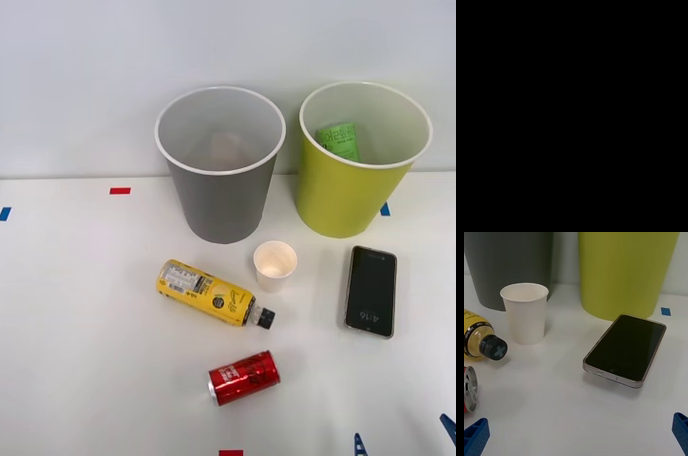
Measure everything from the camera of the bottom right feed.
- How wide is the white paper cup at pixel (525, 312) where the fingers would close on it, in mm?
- My estimate is 61 mm.
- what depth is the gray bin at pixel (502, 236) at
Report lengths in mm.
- Roughly 413 mm.
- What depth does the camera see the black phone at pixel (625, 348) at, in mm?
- 342 mm, roughly.
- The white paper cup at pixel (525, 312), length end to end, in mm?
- I'd say 100 mm.
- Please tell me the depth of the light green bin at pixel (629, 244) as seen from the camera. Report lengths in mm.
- It's about 394 mm away.
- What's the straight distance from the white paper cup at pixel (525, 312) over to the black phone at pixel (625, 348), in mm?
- Around 154 mm.
